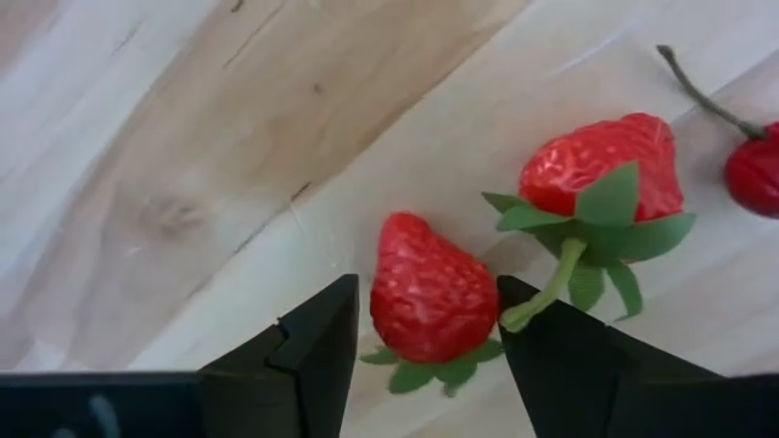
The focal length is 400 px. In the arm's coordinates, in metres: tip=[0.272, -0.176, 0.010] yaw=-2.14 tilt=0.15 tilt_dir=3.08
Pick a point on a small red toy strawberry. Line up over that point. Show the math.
Small red toy strawberry: at (429, 296)
Where the gripper would land: (429, 291)
Offset right in the image ≈ -0.004 m
Offset up in the image ≈ 0.013 m
Image right, in the arm's axes = (cos(yaw), sin(yaw)) = (cos(-2.14), sin(-2.14)) = (-0.539, -0.842)
Image up, in the arm's axes = (-sin(yaw), cos(yaw)) = (0.842, -0.539)
Move = offset right × image right + offset up × image up = -0.004 × (-0.539, -0.842) + 0.013 × (0.842, -0.539) = (0.013, -0.004) m
Goal = tip + move = (0.272, -0.176) + (0.013, -0.004) = (0.285, -0.180) m
Length of the move = √(0.013² + (-0.004)²) = 0.014 m
Already lined up (within 0.02 m)? 0.014 < 0.02, so yes
